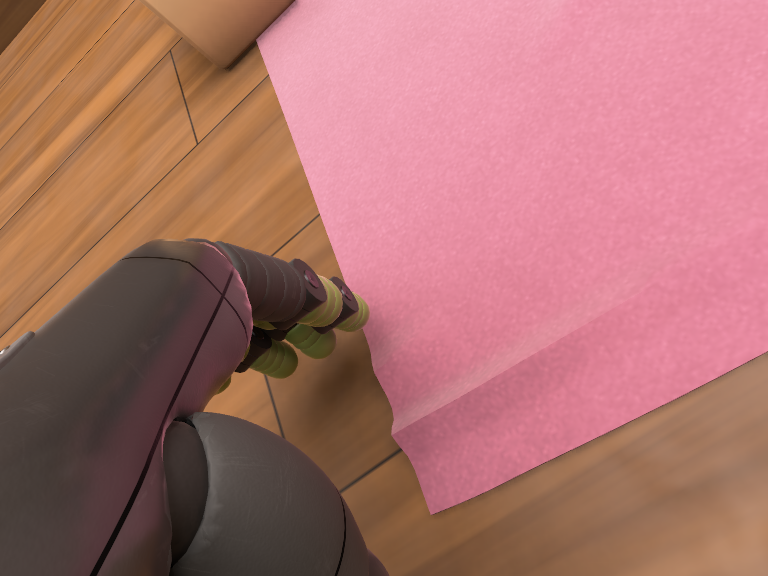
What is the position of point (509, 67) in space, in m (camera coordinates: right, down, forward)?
(0.051, -0.090, 0.254)

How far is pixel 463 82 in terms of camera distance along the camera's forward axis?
0.27 meters

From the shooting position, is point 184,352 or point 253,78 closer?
point 184,352

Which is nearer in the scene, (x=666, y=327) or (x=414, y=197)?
(x=666, y=327)

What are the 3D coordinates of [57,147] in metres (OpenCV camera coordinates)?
(-0.262, -0.113, 0.500)

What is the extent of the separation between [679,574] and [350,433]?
0.12m

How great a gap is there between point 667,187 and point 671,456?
0.08m

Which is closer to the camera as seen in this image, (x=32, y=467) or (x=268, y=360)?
(x=32, y=467)

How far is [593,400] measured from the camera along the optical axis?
18.3cm

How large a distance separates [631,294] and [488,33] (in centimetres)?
14.2

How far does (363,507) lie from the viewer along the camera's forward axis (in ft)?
0.71

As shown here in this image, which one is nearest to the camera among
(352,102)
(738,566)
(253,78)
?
(738,566)

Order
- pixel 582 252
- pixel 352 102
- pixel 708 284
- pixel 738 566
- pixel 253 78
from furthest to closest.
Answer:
pixel 253 78 > pixel 352 102 > pixel 582 252 > pixel 708 284 > pixel 738 566

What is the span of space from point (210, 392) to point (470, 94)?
0.623 ft

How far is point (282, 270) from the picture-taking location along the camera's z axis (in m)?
0.17

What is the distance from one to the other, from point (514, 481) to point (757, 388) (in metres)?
0.07

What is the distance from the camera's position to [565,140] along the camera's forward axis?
0.23 meters

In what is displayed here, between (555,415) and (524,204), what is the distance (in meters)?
0.08

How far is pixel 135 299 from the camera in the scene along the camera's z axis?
0.358 ft

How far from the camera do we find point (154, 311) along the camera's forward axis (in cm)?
10.7

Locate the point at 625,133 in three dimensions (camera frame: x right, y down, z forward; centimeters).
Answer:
(8.2, -5.3, 21.2)

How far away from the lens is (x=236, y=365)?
126 mm

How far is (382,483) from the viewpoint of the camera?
215 mm
